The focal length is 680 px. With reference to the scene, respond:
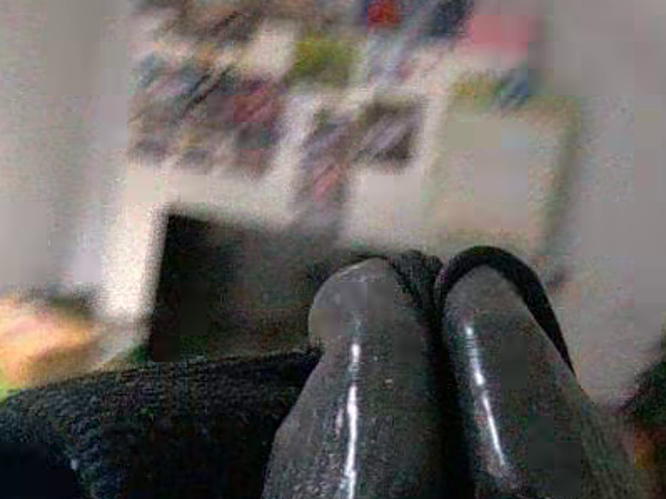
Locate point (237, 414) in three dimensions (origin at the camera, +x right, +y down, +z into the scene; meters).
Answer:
(-0.010, 0.017, 0.070)

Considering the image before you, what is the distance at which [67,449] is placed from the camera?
63mm

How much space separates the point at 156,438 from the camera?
6.4 centimetres

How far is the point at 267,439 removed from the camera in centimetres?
6.9

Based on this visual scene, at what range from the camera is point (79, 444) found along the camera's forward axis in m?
0.06

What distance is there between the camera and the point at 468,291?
0.08 meters

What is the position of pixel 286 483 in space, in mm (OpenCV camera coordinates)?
(-4, 21, 59)

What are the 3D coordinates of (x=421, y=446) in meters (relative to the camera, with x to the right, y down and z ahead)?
(0.008, 0.017, 0.058)

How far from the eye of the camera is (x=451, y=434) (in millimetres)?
64

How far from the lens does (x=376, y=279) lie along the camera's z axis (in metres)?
0.09

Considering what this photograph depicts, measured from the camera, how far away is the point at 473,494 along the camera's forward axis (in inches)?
2.32

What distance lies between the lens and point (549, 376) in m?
0.07
